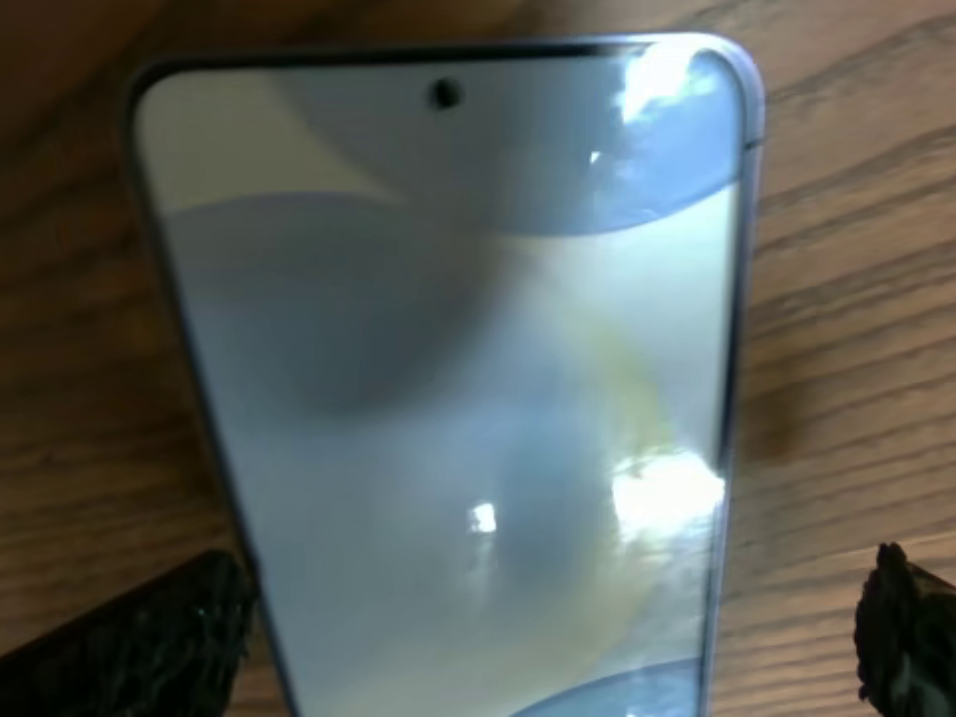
left or right for the phone at x=449, y=218 Left
